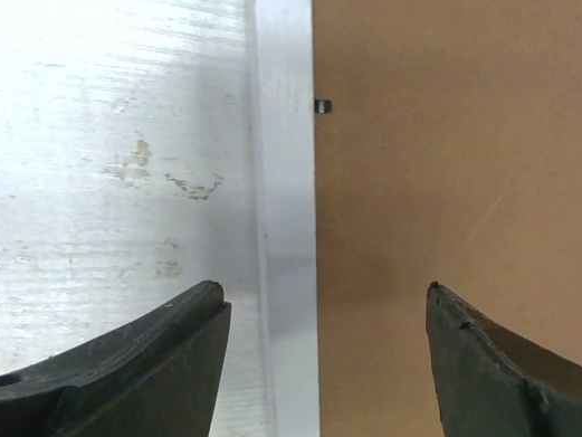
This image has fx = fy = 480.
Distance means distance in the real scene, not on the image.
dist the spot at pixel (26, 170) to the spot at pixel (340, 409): 146 mm
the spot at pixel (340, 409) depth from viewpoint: 195 mm
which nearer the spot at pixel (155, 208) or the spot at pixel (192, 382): the spot at pixel (192, 382)
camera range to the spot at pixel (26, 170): 172 mm
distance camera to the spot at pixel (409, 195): 177 mm
